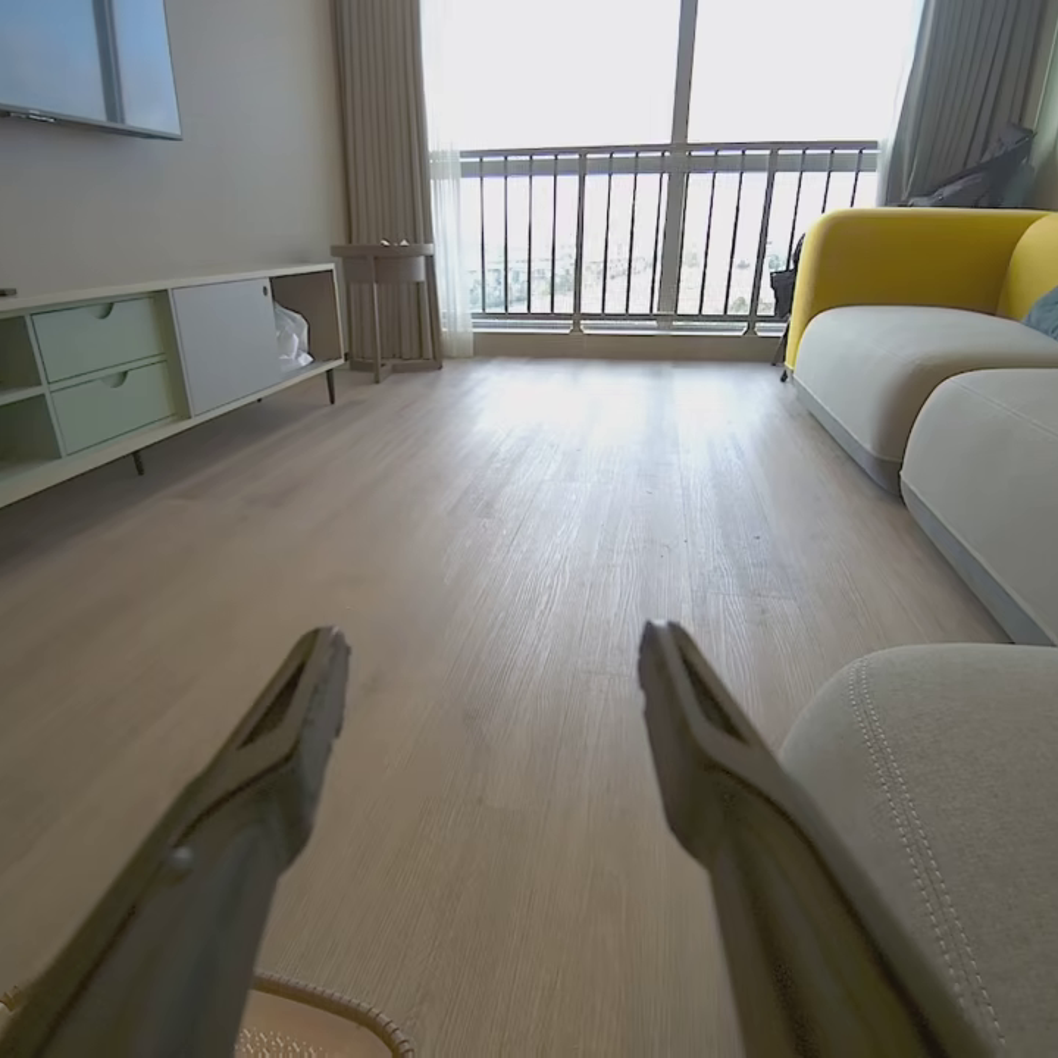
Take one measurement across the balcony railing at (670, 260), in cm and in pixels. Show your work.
True span ~ 75.5 cm
Edges: (669, 144), (672, 325)
Span in the image = sqrt((672 - 669)**2 + (325 - 144)**2) = 181 px
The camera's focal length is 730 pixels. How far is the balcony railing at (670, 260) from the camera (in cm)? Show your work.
Depth = focal length * true span / span in the image = 730 * 75.5 / 181 = 304.5 cm
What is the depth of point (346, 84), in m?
3.032
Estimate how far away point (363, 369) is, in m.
3.121
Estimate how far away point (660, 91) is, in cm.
302.4
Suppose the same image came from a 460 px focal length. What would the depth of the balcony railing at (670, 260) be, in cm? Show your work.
Depth = focal length * true span / span in the image = 460 * 75.5 / 181 = 191.9 cm
